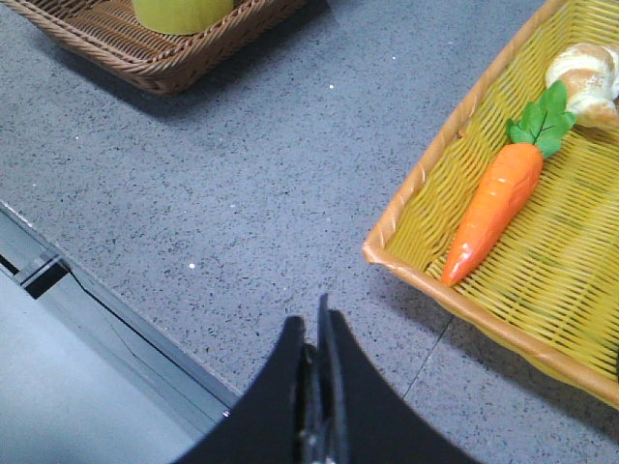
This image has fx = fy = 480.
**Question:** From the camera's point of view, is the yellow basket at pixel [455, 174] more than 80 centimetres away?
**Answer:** nope

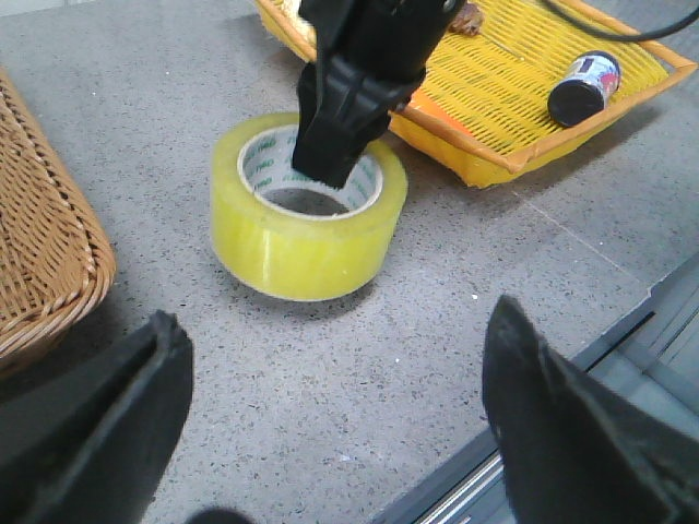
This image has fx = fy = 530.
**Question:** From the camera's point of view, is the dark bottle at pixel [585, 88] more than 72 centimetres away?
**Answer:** nope

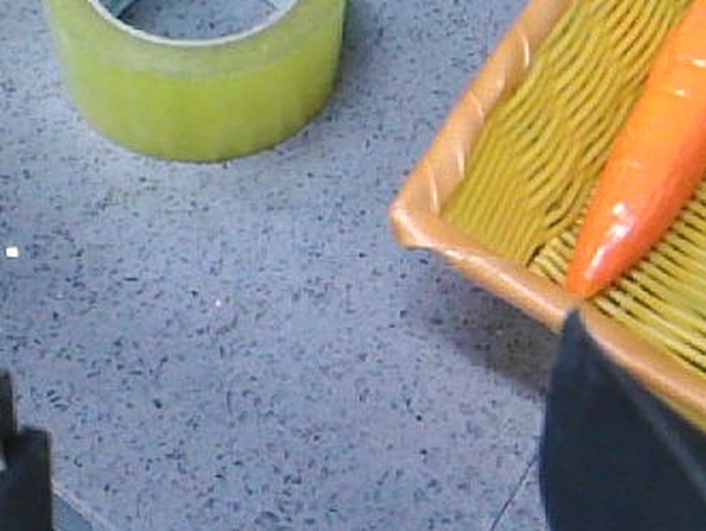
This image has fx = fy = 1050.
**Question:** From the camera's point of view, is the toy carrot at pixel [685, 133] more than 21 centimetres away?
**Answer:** yep

